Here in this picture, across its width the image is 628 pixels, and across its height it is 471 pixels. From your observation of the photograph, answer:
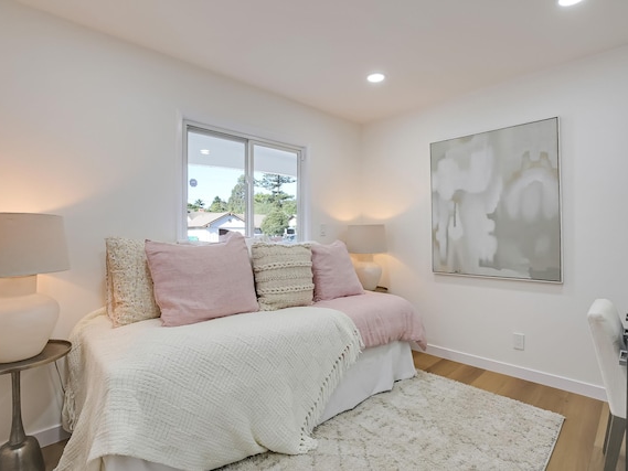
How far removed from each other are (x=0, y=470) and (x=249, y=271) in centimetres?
144

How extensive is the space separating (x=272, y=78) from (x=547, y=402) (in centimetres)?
309

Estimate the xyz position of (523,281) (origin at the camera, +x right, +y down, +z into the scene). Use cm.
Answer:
(165, 36, 259)

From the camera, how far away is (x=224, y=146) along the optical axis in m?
2.77

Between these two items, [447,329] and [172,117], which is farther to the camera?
[447,329]

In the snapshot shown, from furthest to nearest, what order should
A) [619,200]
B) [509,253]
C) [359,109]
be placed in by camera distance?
[359,109], [509,253], [619,200]

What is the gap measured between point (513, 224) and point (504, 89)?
110 cm

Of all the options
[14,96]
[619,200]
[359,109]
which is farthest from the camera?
[359,109]

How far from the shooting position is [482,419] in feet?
6.52

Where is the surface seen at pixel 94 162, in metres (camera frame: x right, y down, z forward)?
(-1.33, -0.44, 2.06)

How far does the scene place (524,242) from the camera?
2.54 m

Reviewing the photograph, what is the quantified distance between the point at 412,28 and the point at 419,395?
237 centimetres

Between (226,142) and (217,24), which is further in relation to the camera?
(226,142)

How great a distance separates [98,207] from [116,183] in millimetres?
186

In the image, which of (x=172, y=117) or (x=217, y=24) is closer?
(x=217, y=24)

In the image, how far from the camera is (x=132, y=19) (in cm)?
195

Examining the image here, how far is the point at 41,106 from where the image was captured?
188 cm

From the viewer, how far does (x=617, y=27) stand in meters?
1.94

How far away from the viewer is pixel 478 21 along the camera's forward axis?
1.90m

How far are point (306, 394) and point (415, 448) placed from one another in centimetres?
63

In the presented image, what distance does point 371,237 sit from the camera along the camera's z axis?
130 inches

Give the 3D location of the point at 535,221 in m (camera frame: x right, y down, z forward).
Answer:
(1.67, -0.11, 2.48)

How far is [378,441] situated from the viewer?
5.89 ft
